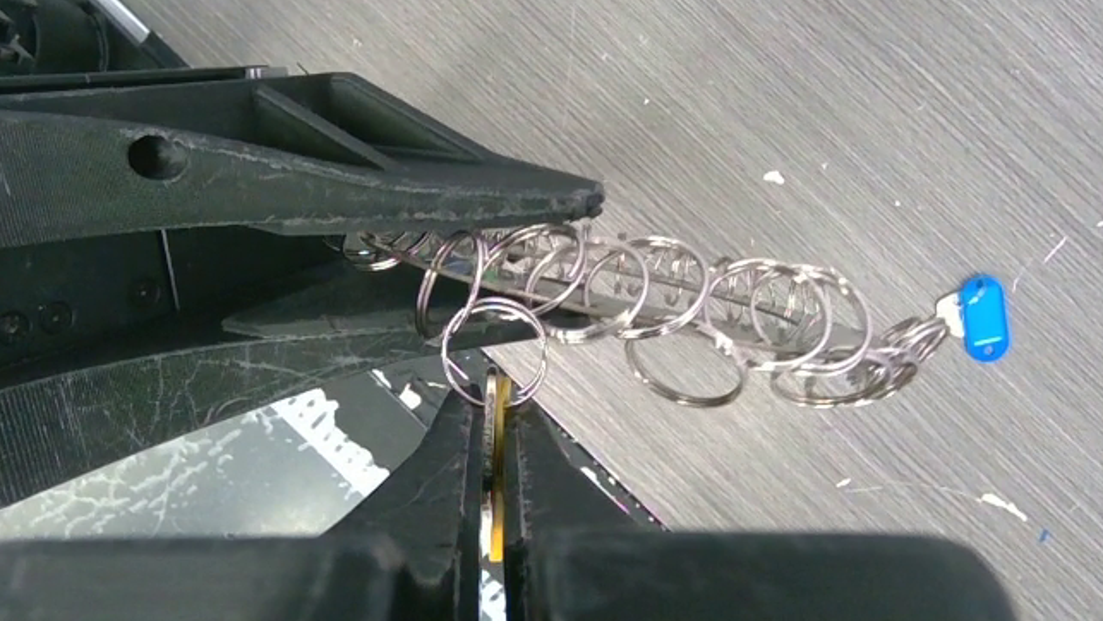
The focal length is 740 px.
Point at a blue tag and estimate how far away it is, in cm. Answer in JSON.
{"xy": [982, 318], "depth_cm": 40.8}
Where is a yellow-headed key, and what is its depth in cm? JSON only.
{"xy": [498, 416], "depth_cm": 12.6}
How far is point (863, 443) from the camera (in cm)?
43.4
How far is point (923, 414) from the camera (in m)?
0.42
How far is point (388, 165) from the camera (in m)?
0.15
